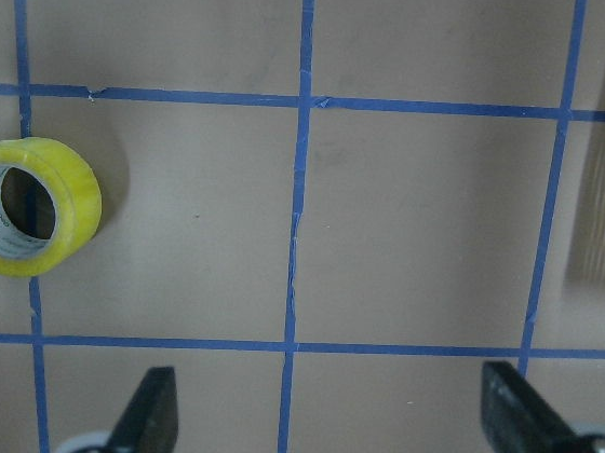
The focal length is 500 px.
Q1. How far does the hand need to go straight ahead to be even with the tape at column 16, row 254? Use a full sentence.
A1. The approach-axis offset between the TCP and the tape at column 16, row 254 is 26.7 centimetres.

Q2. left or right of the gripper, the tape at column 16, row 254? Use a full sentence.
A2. Relative to my fingers, the tape at column 16, row 254 is on my left.

